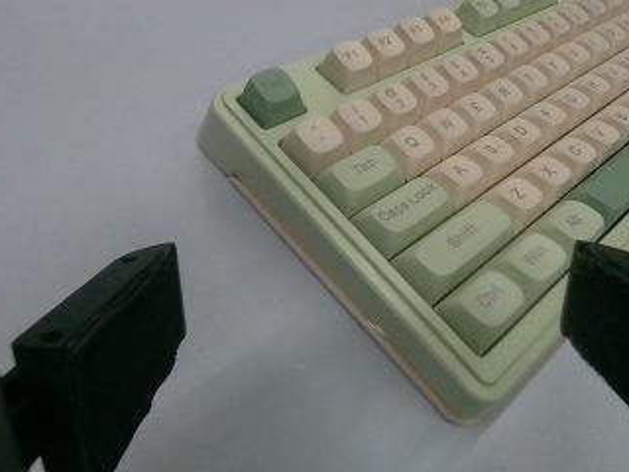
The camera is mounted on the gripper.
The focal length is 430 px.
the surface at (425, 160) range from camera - 0.150 m
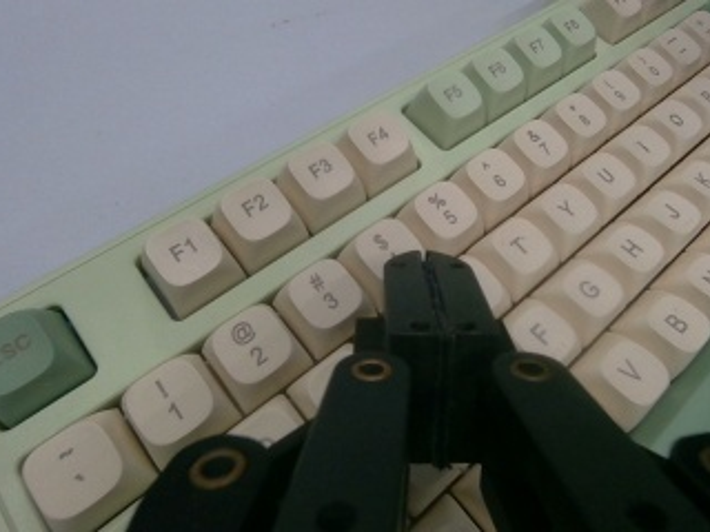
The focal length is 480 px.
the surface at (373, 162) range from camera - 0.125 m
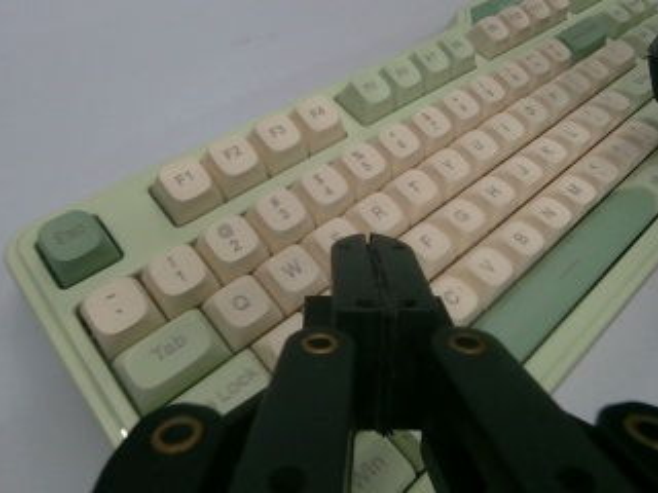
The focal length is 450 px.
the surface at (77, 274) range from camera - 0.129 m
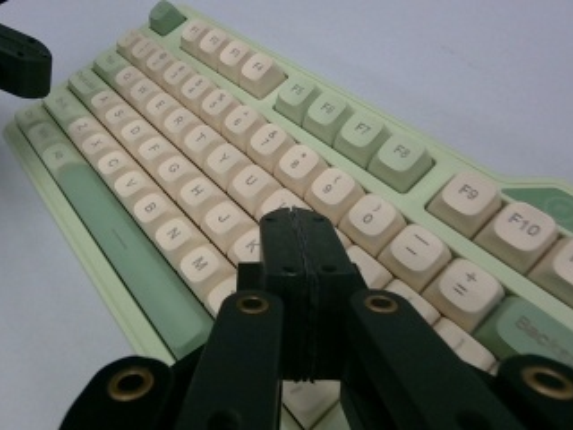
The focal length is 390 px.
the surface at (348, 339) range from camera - 0.071 m
